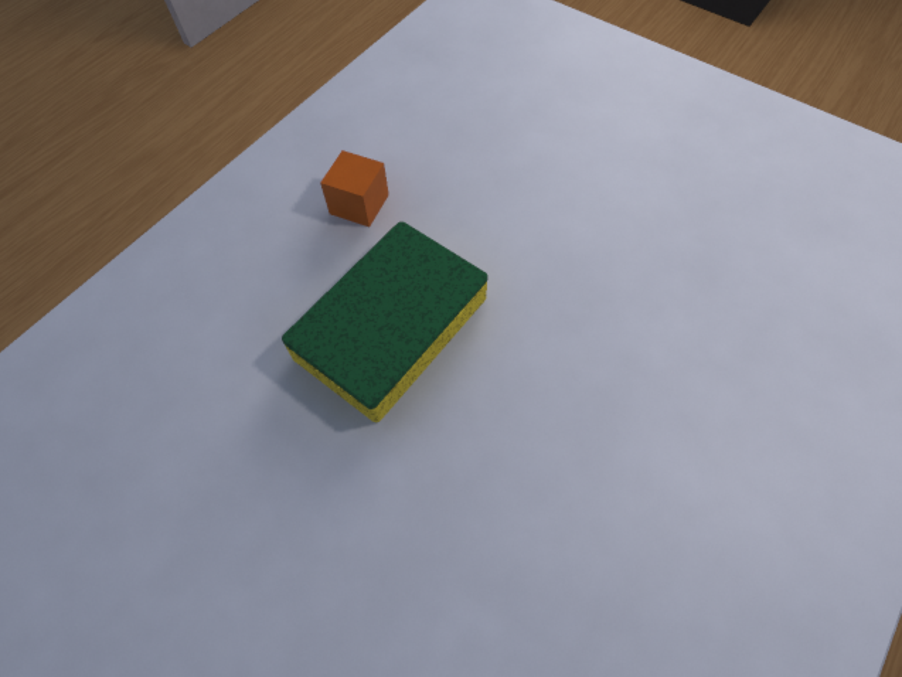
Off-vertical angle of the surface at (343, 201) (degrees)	0
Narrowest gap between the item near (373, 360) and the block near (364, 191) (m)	0.030
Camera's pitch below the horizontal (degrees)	62
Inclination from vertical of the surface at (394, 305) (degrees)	90
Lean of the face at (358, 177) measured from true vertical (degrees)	90
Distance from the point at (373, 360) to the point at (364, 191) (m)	0.127
